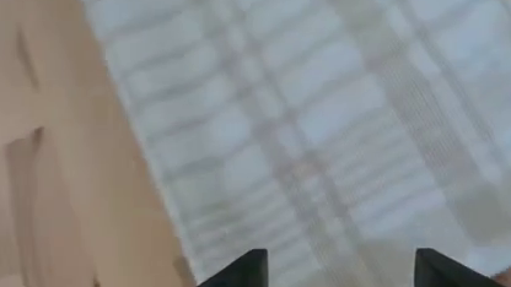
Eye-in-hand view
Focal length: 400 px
For the TCP to aim directly at the cloth @ <371, 117>, the required in-plane correction is 19 millimetres to the right and 27 millimetres up.
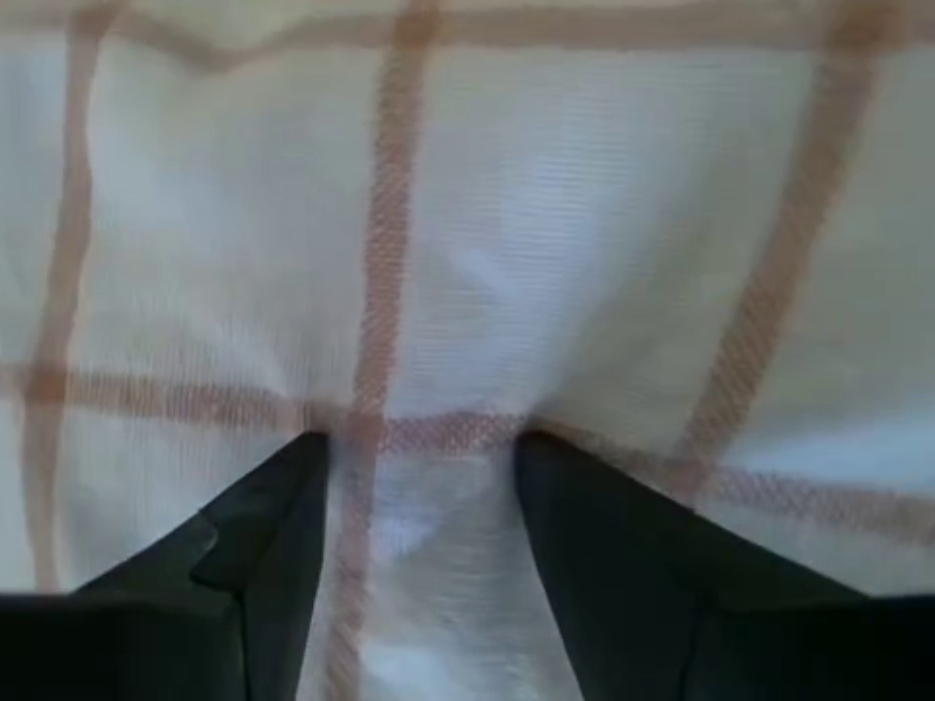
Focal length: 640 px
For the TCP to aim directly at the cloth @ <417, 224>, the required in-plane correction is 4 millimetres to the left and 39 millimetres up.
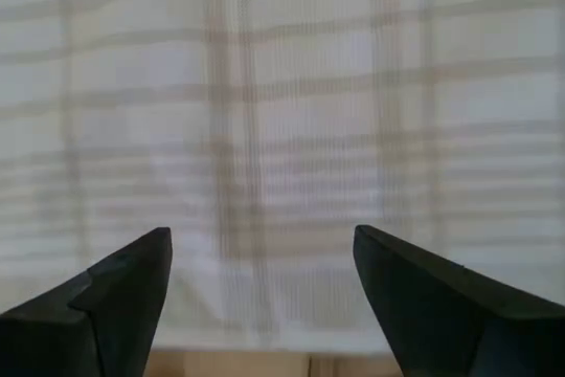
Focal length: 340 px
For the TCP to aim directly at the cloth @ <257, 125>, the required in-plane correction is 1 millimetre to the left and 32 millimetres up.
